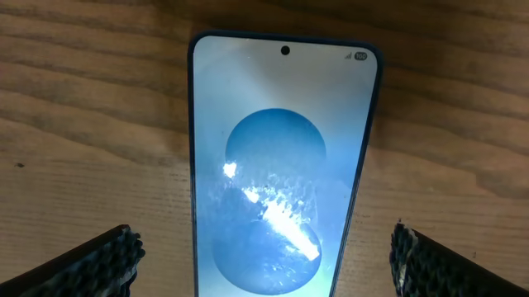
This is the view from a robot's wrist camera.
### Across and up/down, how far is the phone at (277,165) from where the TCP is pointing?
right: 0.6 cm, then up: 1.4 cm

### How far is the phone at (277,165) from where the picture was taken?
11.7 cm

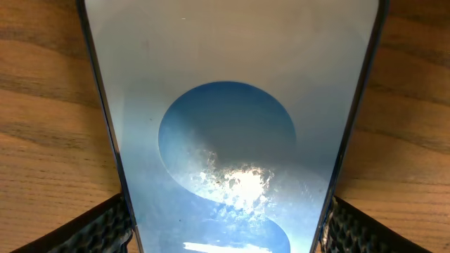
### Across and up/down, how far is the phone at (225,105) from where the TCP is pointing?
right: 0.1 cm, then up: 4.8 cm

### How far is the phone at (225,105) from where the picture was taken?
6.8 cm

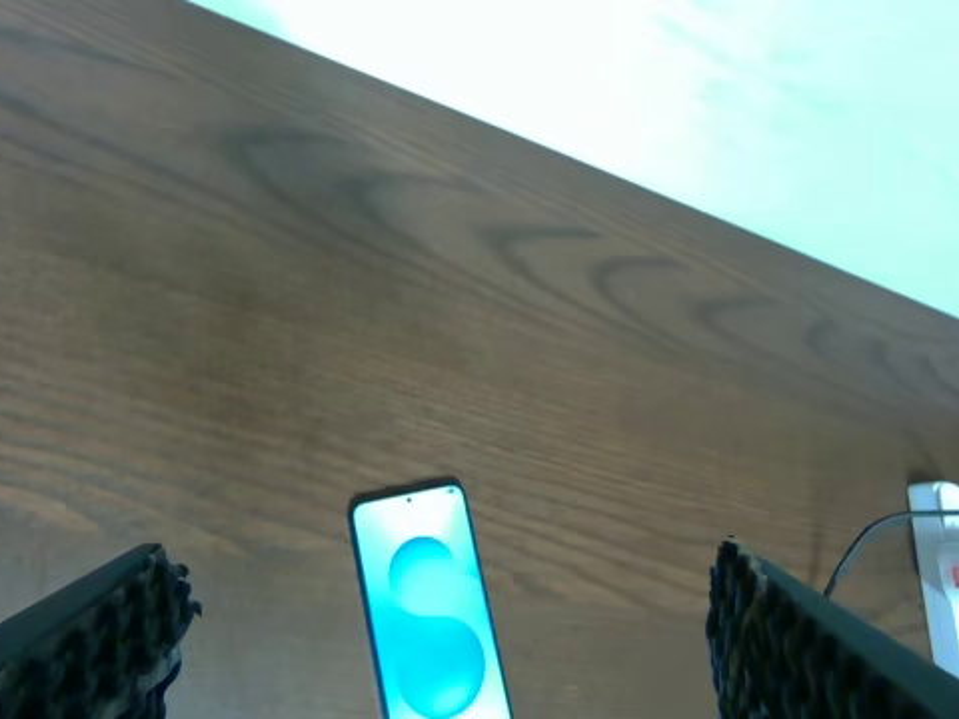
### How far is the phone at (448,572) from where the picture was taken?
39.2 cm

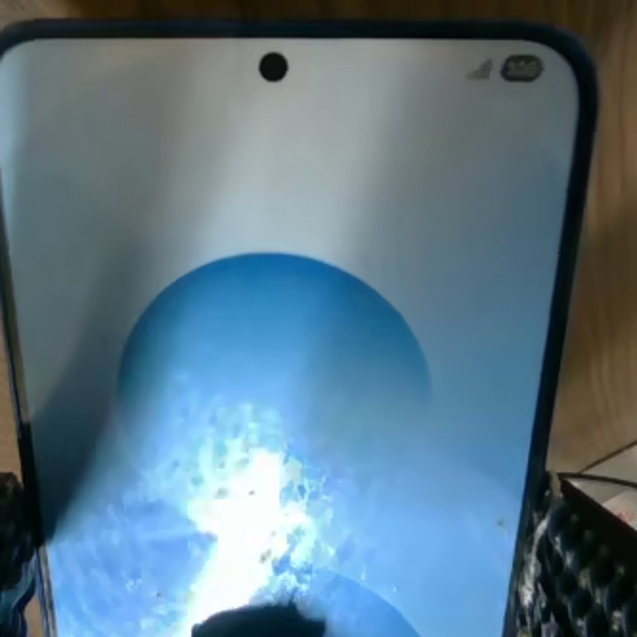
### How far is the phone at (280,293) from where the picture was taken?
7.7 cm

